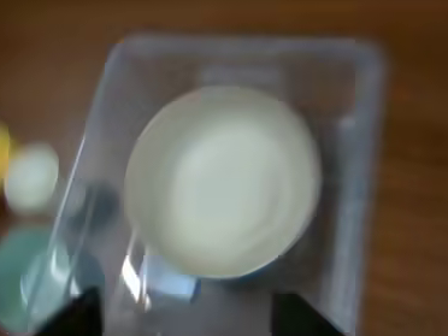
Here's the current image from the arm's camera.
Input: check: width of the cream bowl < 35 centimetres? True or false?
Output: True.
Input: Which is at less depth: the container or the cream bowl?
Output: The container.
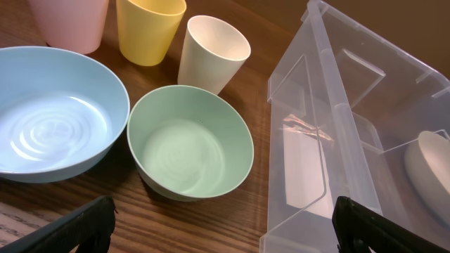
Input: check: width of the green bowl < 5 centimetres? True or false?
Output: False.
